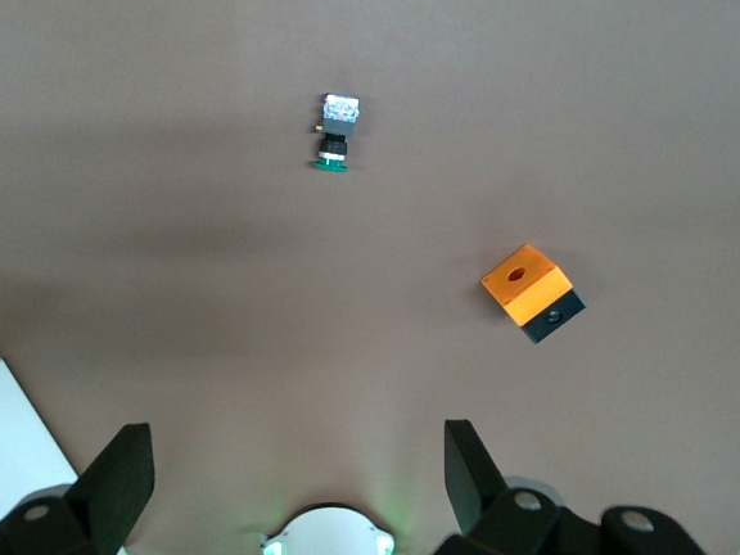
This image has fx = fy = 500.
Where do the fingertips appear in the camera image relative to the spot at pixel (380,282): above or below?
The fingertips appear below the spot at pixel (380,282) in the camera image.
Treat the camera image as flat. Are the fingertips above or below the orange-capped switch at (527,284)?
The fingertips appear below the orange-capped switch at (527,284) in the camera image.
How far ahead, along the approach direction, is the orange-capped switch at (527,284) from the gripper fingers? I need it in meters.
Close to 0.375 m.
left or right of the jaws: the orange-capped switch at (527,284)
It's right for the orange-capped switch at (527,284).
